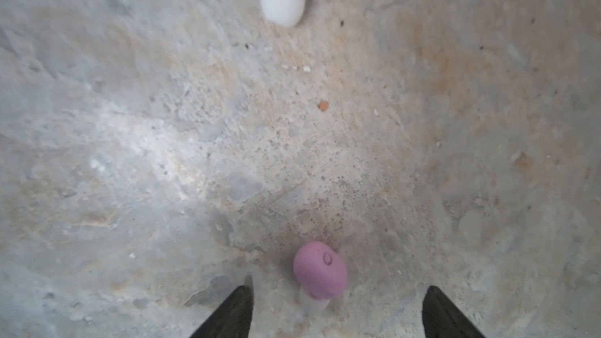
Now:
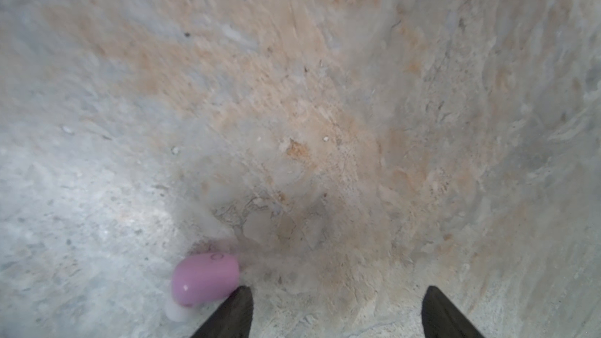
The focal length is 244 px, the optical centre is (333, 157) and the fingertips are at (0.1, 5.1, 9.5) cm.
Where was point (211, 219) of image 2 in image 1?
[440, 208]
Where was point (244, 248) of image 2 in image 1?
[453, 239]
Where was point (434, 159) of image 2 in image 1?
out of view
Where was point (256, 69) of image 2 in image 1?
[519, 85]
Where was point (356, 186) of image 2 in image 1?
[556, 205]
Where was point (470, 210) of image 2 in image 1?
out of view
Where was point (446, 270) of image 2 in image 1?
[600, 304]
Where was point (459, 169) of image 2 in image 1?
out of view
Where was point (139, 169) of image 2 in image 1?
[409, 154]
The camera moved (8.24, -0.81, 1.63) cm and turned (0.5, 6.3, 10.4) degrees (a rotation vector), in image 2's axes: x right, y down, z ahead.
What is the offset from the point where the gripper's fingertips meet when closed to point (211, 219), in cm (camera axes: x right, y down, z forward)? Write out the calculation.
Same point in image 1: (440, 208)
Lens distortion: small
With the camera's turn undone = (440, 208) rotated by (-0.5, -6.3, -10.4) degrees = (417, 191)
Disparity in x = 417 - 211 = 206 px
Pixels from centre = 417 - 333 = 84 px
Depth = (focal length · move right - pixels from centre · move ahead) / disparity = (244 · 8.24 - 84 · 1.63) / 206 = (2010.56 - 136.92) / 206 = 1873.64 / 206 = 9.1 cm
Right of the camera ≈ -4.5 cm
Down from the camera ≈ 2.1 cm
Offset = (right, down, depth) - fingertips = (-4.5, 2.1, 9.1) - (0.1, 5.1, 9.5) = (-4.6, -3.0, -0.4) cm
Between the fingers? no
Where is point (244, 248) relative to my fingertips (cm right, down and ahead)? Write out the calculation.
Same point in image 1: (453, 239)
Lens distortion: small
With the camera's turn undone = (453, 239) rotated by (-0.5, -6.3, -10.4) degrees = (434, 218)
Disparity in x = 434 - 244 = 190 px
Pixels from centre = 434 - 333 = 101 px
Depth = (focal length · move right - pixels from centre · move ahead) / disparity = (244 · 8.24 - 101 · 1.63) / 190 = (2010.56 - 164.63) / 190 = 1845.93 / 190 = 9.7 cm
Right of the camera ≈ -3.5 cm
Down from the camera ≈ 3.3 cm
Offset = (right, down, depth) - fingertips = (-3.5, 3.3, 9.7) - (0.1, 5.1, 9.5) = (-3.6, -1.8, 0.2) cm
Between the fingers? maybe
